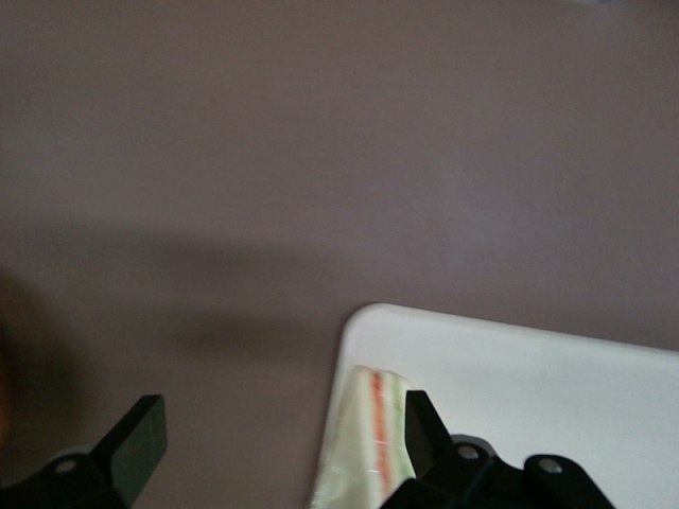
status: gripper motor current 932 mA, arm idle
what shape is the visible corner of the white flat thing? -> rounded
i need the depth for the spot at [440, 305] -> around 349 mm
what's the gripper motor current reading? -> 932 mA
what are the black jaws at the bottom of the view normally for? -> They're for gripping and holding objects.
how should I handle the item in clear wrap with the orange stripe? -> Grip it gently so you don't crush it or tear the wrap.
